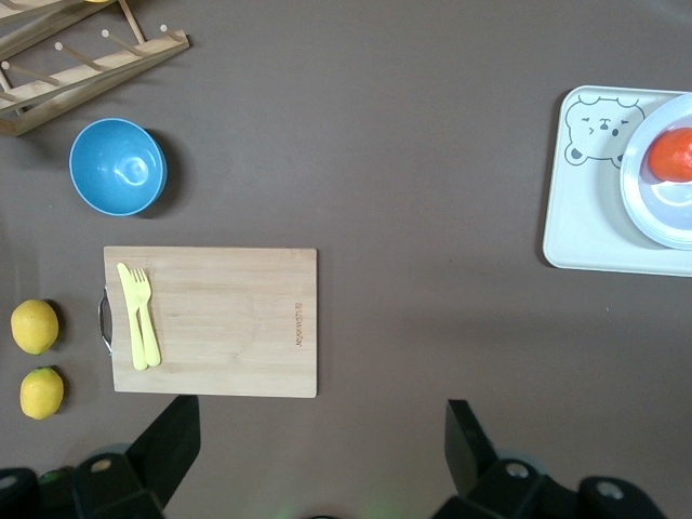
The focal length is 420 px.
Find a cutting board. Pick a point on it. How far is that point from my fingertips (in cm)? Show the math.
Where the fingertips would meet: at (323, 422), depth ≈ 16.4 cm
Cutting board: at (234, 310), depth ≈ 65.1 cm
Forward = object depth - fingertip depth = 65.1 - 16.4 = 48.7 cm
Right of the fingertips ≈ -16.9 cm
Down from the fingertips ≈ 1.0 cm
Total distance = sqrt(forward^2 + right^2 + down^2) = sqrt(48.7^2 + (-16.9)^2 + 1.0^2) = 51.6 cm
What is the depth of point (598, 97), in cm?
60.4
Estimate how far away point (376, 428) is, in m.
0.68
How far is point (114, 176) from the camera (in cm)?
61.8
